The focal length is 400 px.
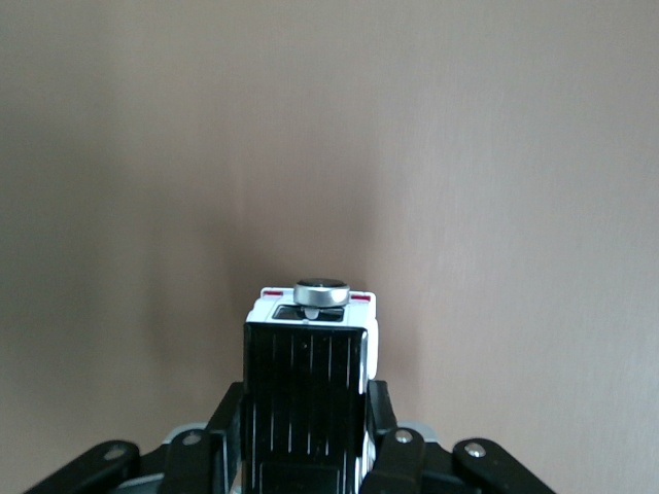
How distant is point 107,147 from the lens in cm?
17.9

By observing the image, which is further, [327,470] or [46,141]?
[46,141]

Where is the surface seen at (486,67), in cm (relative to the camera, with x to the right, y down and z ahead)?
(6.4, -7.6, 16.4)

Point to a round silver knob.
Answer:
[321, 293]

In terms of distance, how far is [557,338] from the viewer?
0.17 m

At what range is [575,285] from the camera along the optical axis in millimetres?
167

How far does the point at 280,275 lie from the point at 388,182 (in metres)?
0.06

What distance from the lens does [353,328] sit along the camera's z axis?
0.13m

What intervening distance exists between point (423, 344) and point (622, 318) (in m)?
0.08

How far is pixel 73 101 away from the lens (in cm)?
17.9

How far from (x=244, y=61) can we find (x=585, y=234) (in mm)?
162

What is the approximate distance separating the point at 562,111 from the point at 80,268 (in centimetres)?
22.2

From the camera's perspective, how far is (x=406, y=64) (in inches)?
6.55

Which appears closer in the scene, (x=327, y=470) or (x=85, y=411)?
(x=327, y=470)

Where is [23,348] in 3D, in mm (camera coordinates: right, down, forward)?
(-148, 46, 189)

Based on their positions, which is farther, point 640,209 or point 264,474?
point 640,209

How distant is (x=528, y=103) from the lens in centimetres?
16.3

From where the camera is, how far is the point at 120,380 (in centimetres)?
18.6
